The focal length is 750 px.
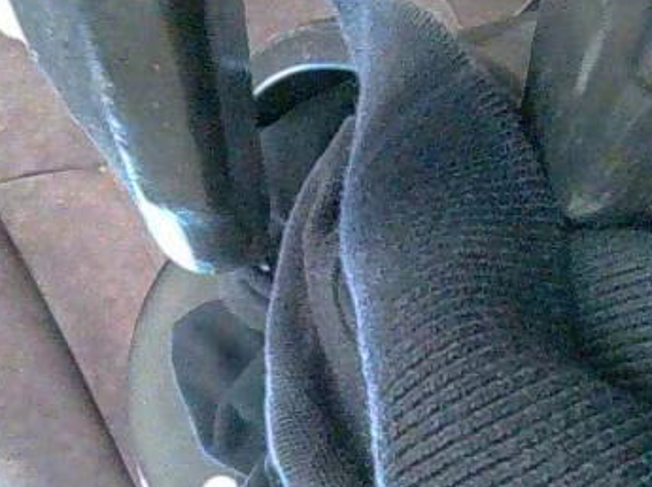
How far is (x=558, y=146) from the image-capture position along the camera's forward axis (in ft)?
0.28

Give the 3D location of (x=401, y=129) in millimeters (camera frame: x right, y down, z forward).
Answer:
(9, -13, 88)

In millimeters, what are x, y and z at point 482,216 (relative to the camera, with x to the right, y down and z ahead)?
(17, -3, 81)

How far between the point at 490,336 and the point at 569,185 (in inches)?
1.01

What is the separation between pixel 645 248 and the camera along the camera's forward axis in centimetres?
7.4

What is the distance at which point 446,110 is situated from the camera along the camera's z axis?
0.09 meters

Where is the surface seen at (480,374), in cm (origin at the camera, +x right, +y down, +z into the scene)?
(1.4, 1.2, 6.8)

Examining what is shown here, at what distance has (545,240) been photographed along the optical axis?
0.08m

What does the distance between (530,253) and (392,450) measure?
0.03 m

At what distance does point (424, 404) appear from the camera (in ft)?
0.22

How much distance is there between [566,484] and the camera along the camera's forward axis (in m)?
0.06

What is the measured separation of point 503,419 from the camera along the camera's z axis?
6.5 cm

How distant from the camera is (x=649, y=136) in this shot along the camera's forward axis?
7.6 centimetres

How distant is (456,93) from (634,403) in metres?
0.04

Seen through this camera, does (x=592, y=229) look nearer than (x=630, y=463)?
No

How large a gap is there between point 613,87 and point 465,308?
2.6 cm

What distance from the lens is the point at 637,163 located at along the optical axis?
0.08 m

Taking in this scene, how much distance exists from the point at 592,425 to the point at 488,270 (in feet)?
0.06

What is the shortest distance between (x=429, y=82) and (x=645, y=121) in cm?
2.7
